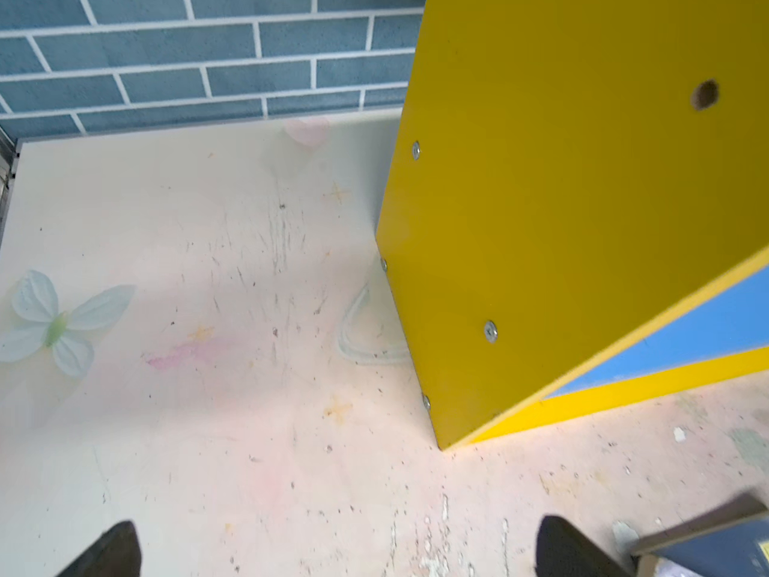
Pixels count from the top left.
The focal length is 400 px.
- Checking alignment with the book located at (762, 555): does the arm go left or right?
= right
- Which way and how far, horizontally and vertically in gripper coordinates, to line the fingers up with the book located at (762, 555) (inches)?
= 12.3 right and 7.7 down
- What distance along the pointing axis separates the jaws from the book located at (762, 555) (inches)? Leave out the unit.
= 4.7
